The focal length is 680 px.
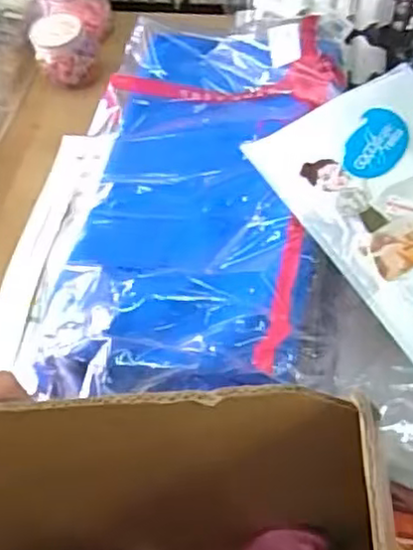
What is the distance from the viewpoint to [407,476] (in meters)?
0.434

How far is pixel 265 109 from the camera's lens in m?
0.567

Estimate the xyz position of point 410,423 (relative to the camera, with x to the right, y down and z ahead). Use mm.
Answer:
(116, 84, 375)

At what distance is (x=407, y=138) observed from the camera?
49.9 centimetres

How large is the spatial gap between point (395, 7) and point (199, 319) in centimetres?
40.6

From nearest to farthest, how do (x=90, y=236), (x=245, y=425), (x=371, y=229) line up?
(x=245, y=425) → (x=371, y=229) → (x=90, y=236)

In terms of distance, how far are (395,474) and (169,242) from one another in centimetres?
22.4

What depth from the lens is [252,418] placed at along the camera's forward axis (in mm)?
349

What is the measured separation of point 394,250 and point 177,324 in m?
0.159

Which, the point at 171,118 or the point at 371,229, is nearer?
the point at 371,229

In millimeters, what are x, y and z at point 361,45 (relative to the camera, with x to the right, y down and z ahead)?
(151, -223, 646)

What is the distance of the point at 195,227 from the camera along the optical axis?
502 millimetres

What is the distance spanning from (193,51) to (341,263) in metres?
0.279

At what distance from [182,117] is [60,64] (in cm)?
19.4

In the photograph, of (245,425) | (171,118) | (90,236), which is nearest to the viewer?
(245,425)

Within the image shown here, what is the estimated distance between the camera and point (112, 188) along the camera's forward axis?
0.543 metres

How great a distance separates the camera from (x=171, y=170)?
55.0 cm

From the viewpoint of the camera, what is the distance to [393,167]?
487 mm

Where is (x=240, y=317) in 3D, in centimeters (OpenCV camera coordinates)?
(2.1, 2.6, 41.5)

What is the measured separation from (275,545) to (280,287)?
0.284 meters

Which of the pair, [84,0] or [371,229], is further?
[84,0]

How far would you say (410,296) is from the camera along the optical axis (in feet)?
1.456

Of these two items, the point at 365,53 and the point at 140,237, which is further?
the point at 365,53
